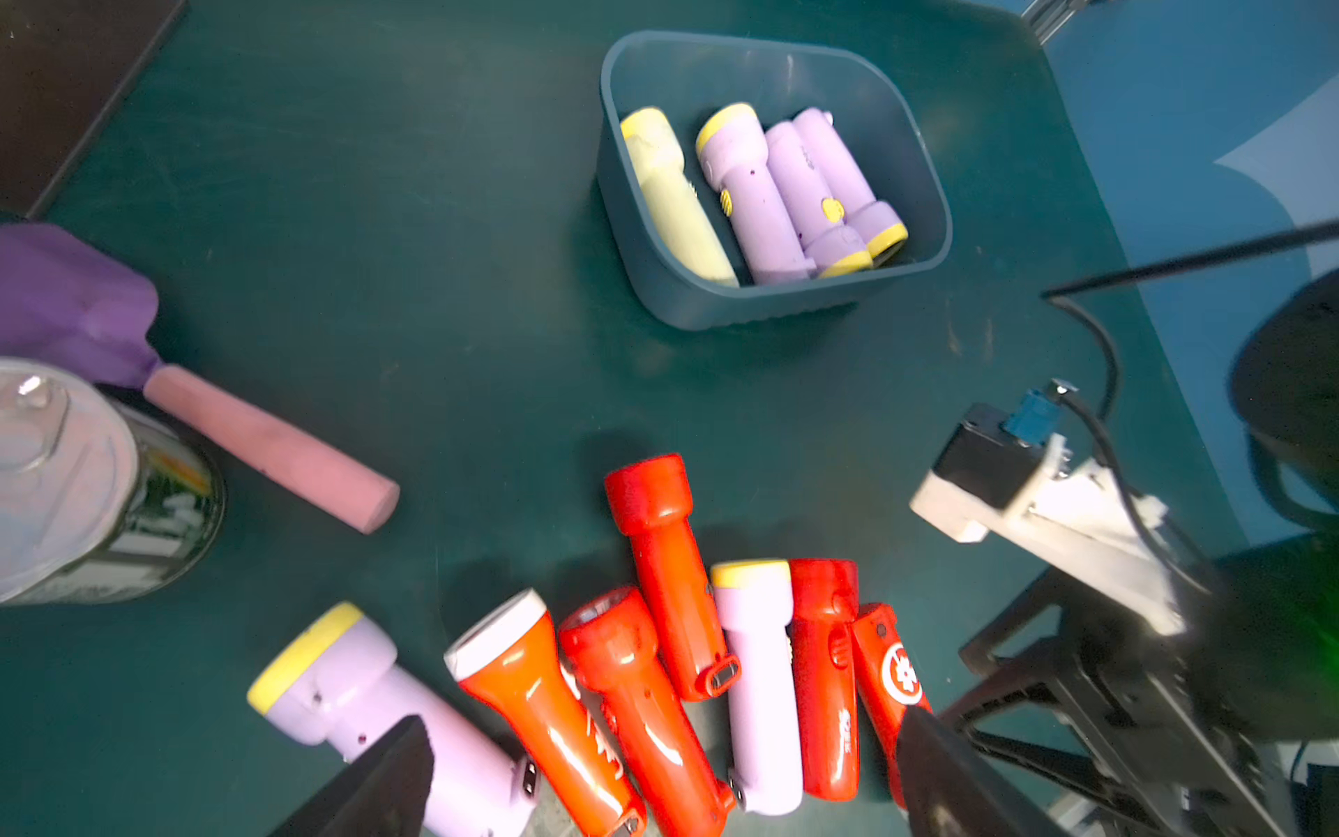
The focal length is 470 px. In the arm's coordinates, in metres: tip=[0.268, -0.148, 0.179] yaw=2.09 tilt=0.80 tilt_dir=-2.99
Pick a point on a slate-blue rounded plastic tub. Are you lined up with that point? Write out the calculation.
Slate-blue rounded plastic tub: at (767, 303)
Spot straight below the gripper: (561, 636)
Gap right in the image ≈ 0.112 m
Gap up in the image ≈ 0.176 m
Image right, in the arm's axes = (cos(yaw), sin(yaw)) = (cos(2.09), sin(2.09)) = (-0.496, 0.868)
Image up, in the arm's axes = (-sin(yaw), cos(yaw)) = (-0.868, -0.496)
Move = gap right × image right + gap up × image up = 0.112 × (-0.496, 0.868) + 0.176 × (-0.868, -0.496) = (-0.208, 0.010) m
Goal = tip + move = (0.268, -0.148) + (-0.208, 0.010) = (0.060, -0.138) m
Length of the move = √((-0.208)² + 0.010²) = 0.208 m
Lined up (within 0.02 m)? 0.208 ≥ 0.02, so no
